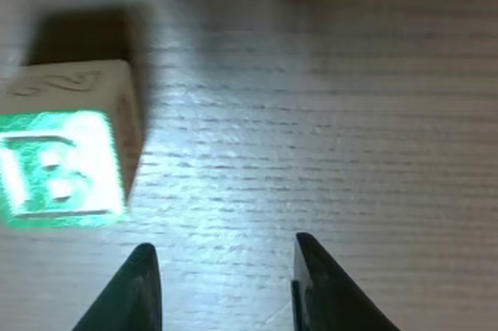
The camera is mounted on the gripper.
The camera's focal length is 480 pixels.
Prompt: As the gripper's camera sees it, which way, up or down, to aim at the cube at <56, 134>? Answer in JSON.
Response: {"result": "up"}

Prompt: How far is the cube at <56, 134> laterally from where the fingertips are? (Unit: metres) Answer in JSON. Use signs: + is right.
Response: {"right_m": -0.033}

Prompt: Tell me the along-axis distance from the gripper's tips to the cube at <56, 134>. (Unit: metres) Answer in JSON.
Response: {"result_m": 0.017}

